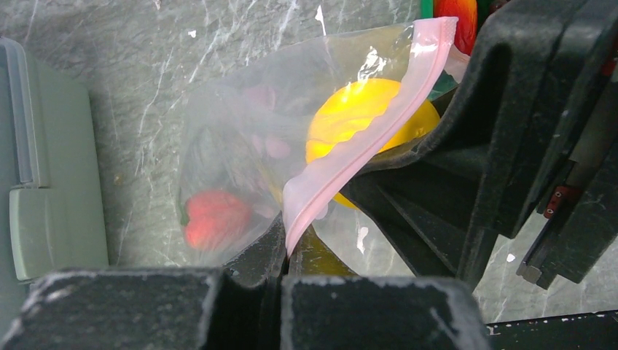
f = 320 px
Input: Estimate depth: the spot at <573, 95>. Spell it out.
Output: five centimetres
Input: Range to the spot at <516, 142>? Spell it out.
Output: six centimetres
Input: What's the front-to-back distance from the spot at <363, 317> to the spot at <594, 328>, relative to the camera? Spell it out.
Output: thirty-two centimetres
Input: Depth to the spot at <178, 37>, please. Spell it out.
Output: forty-four centimetres
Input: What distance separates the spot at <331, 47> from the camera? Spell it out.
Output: forty-one centimetres
